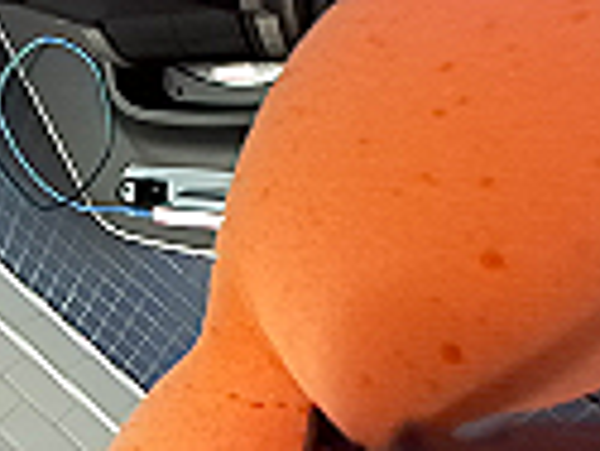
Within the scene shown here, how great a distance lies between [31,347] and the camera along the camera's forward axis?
91.7cm

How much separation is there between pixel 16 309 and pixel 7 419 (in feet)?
0.851

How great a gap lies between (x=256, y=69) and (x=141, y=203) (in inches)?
7.08

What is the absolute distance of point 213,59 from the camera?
0.344m

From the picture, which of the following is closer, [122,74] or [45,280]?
[122,74]

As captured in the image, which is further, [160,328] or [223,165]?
[160,328]

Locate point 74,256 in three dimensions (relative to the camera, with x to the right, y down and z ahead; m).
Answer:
(-0.503, 0.070, 0.911)

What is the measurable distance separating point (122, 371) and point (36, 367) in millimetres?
183

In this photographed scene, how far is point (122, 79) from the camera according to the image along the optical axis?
15.66 inches

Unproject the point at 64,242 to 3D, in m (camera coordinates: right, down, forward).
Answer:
(-0.524, 0.037, 0.908)

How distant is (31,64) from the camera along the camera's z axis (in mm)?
442

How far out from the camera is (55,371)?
911 millimetres

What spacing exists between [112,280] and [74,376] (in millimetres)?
251

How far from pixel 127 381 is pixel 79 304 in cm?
21.4

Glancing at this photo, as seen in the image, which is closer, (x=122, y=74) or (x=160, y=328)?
(x=122, y=74)

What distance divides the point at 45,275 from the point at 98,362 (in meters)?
0.241

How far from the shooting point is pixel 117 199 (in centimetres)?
44.1

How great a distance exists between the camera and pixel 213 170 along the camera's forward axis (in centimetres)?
40.6

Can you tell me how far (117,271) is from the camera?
2.901 ft

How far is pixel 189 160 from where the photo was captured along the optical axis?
410 millimetres

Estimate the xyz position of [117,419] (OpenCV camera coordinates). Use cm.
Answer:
(-41.0, 43.7, 91.6)
